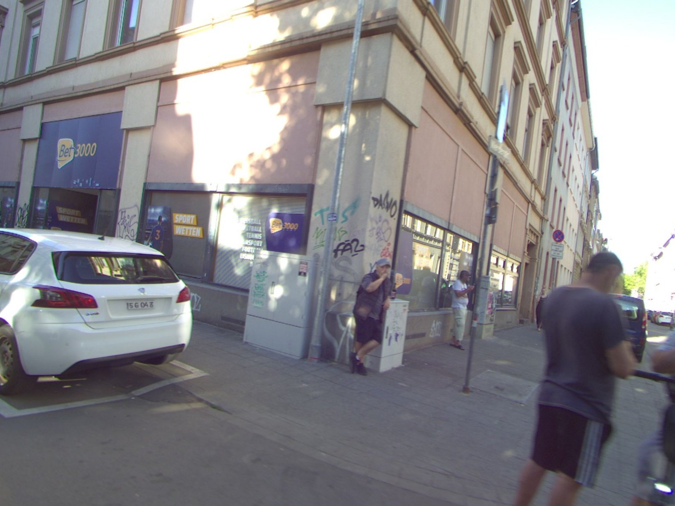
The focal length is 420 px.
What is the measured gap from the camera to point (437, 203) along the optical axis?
28.0 feet

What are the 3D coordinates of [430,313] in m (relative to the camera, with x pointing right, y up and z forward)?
(1.92, -1.22, 8.55)

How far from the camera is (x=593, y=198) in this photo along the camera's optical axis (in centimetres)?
4886

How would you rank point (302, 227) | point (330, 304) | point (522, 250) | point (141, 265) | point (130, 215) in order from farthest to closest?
point (522, 250) → point (130, 215) → point (302, 227) → point (330, 304) → point (141, 265)

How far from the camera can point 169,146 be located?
9.19 m

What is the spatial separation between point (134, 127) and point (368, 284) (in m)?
7.31

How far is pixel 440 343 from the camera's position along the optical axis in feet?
30.2

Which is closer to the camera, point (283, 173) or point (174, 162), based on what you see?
point (283, 173)

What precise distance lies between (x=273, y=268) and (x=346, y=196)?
1.60 metres

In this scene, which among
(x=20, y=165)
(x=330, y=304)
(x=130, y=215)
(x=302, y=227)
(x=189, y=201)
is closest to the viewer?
(x=330, y=304)

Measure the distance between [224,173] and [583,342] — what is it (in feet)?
23.5

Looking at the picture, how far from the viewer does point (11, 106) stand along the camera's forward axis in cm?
1413

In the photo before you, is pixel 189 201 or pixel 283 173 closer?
pixel 283 173

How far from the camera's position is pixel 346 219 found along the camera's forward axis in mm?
6528

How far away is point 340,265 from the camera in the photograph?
6525mm

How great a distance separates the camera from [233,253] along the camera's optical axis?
7.95m

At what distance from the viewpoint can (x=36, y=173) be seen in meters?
12.6

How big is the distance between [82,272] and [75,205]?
34.8ft

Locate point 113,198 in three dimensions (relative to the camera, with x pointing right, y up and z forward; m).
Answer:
(-5.74, 1.33, 10.86)

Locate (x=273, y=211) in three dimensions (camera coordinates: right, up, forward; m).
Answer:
(-1.13, 0.72, 7.48)

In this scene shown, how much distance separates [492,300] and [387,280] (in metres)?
6.59

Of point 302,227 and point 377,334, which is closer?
point 377,334

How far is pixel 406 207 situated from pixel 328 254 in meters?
1.89
